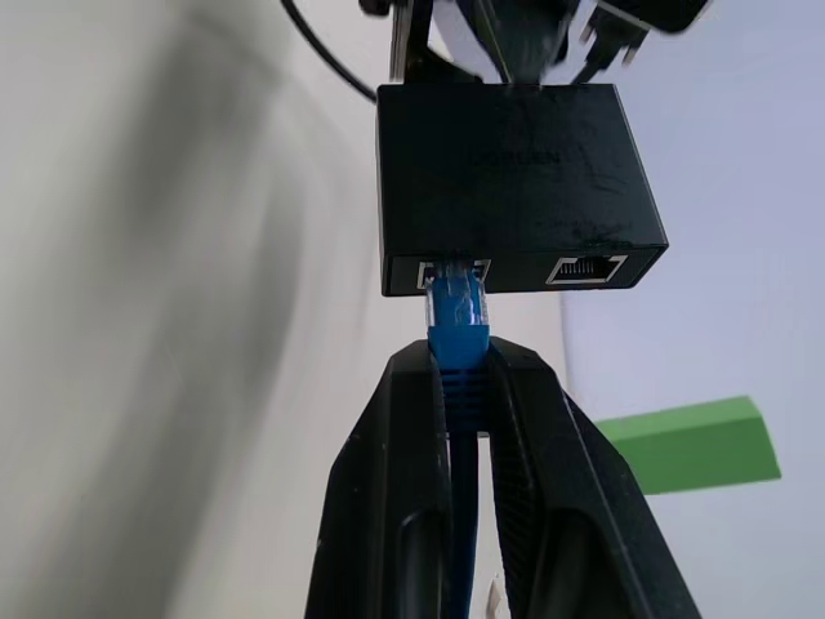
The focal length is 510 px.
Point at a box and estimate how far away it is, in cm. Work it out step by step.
Position in the image: (516, 169)
Endpoints: (380, 191), (648, 185)
Size in pixels = sqrt((648 - 380)**2 + (191 - 185)**2) = 268 px
Actual size ~ 6.0 cm
Distance from the camera = focal length * actual size / size in pixels = 510 * 6.0 / 268 = 11.4 cm
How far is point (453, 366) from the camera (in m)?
0.092
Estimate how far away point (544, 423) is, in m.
0.068
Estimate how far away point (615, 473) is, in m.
0.065
